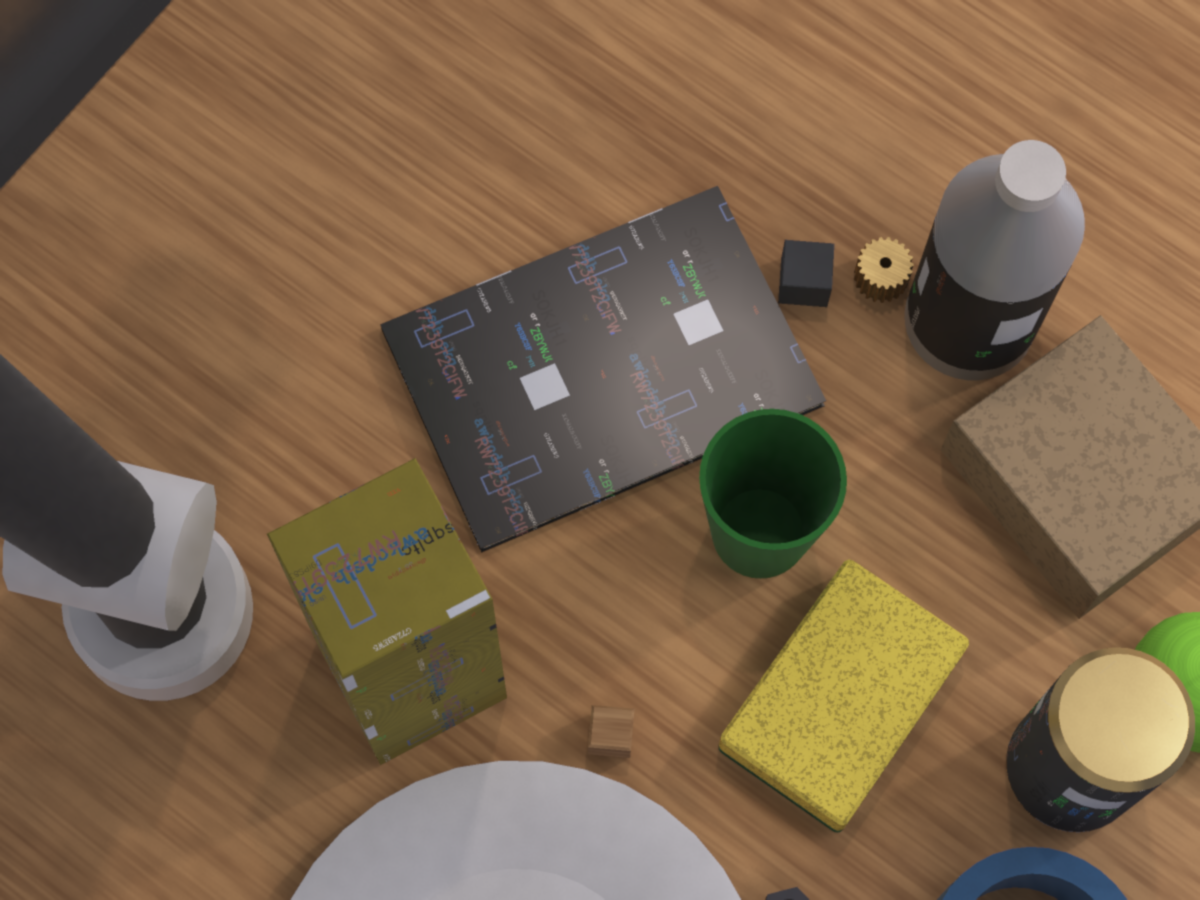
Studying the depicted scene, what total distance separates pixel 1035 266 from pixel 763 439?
0.514ft

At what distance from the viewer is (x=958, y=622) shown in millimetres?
1208

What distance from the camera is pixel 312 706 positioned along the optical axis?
1193 millimetres

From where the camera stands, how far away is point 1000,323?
116.9cm

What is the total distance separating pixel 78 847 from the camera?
3.839 ft

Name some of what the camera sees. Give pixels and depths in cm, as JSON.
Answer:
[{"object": "book", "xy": [598, 366], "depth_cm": 124.0}, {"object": "can", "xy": [1100, 740], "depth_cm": 106.6}]

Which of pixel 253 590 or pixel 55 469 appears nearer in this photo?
pixel 55 469

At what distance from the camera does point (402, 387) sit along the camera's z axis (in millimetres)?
1245

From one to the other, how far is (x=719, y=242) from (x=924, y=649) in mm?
245

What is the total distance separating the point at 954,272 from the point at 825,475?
4.56 inches

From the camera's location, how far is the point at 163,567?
1.037m

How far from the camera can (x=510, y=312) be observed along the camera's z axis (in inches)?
49.16

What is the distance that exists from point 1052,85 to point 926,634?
1.070ft

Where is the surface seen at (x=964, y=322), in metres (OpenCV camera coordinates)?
(0.180, -0.063, 1.178)

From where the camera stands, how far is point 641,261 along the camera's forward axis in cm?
125.8

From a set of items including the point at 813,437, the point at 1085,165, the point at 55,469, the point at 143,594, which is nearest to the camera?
the point at 55,469

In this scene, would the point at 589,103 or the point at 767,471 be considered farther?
the point at 589,103

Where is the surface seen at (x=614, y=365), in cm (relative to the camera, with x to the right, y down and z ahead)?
(0.8, -4.4, 124.0)
